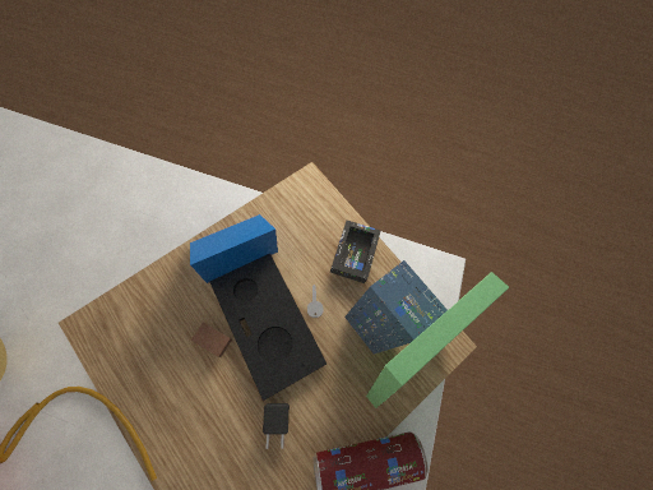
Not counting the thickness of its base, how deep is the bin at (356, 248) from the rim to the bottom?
17 millimetres

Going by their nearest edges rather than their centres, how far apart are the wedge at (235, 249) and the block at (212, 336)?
59 millimetres

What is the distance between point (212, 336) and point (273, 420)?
136 millimetres

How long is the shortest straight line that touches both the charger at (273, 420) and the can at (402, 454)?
38 millimetres

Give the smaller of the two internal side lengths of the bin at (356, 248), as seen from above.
39 millimetres

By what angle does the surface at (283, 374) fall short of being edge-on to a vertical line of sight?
90°

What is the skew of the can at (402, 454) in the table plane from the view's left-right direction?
10°

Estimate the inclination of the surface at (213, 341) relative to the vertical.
90°

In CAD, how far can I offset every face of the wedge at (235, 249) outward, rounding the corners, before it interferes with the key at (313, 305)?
76 millimetres

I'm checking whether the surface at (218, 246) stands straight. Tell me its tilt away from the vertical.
39°

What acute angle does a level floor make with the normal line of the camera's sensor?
69°

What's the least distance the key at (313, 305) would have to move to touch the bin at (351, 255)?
31 millimetres

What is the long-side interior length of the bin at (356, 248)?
66 millimetres

